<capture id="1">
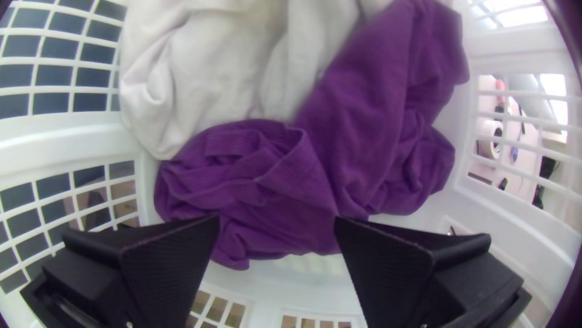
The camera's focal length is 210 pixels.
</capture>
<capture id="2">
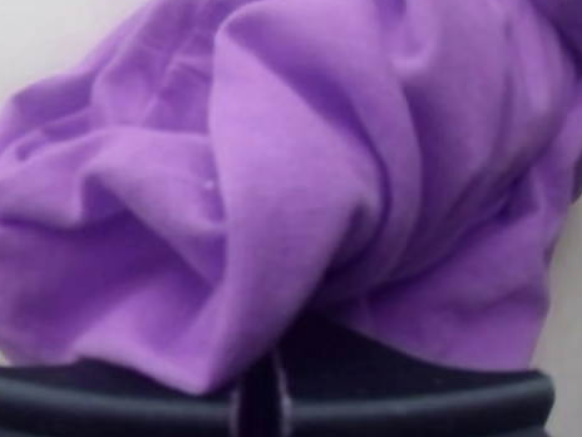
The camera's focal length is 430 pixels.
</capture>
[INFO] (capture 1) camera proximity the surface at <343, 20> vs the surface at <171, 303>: The surface at <171, 303>.
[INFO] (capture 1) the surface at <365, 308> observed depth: 3 in.
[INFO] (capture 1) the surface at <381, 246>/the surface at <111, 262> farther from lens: The surface at <381, 246>.
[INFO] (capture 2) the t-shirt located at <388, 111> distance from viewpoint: 3 in.
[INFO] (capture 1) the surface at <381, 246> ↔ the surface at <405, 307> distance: 1 in.
